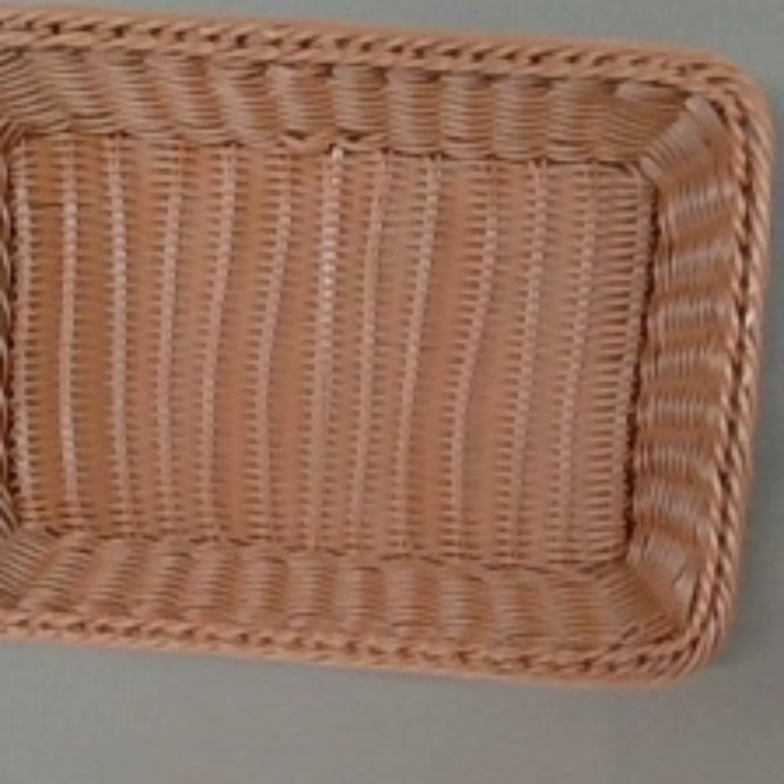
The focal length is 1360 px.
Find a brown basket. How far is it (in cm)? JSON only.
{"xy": [313, 344], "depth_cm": 58.5}
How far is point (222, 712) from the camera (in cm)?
61.5
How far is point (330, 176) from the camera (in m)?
0.57
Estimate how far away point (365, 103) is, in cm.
54.2
